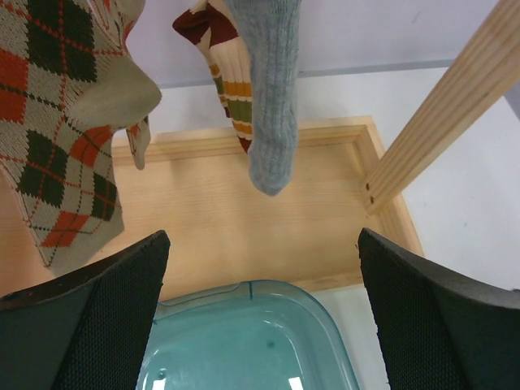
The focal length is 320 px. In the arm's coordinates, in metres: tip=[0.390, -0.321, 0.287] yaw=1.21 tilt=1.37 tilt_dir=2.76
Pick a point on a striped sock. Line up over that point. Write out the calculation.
Striped sock: at (221, 66)
Spot straight below the gripper: (242, 311)
Gap right in the image ≈ -0.033 m
Gap up in the image ≈ 0.198 m
Image right, in the arm's axes = (cos(yaw), sin(yaw)) = (cos(1.21), sin(1.21)) = (0.353, 0.936)
Image up, in the arm's axes = (-sin(yaw), cos(yaw)) = (-0.936, 0.353)
Move = gap right × image right + gap up × image up = -0.033 × (0.353, 0.936) + 0.198 × (-0.936, 0.353) = (-0.197, 0.039) m
Target = tip + move = (0.390, -0.321) + (-0.197, 0.039) = (0.193, -0.282) m
Distance to move = √((-0.197)² + 0.039²) = 0.201 m
Lined up already (within 0.02 m)? 0.201 ≥ 0.02, so no
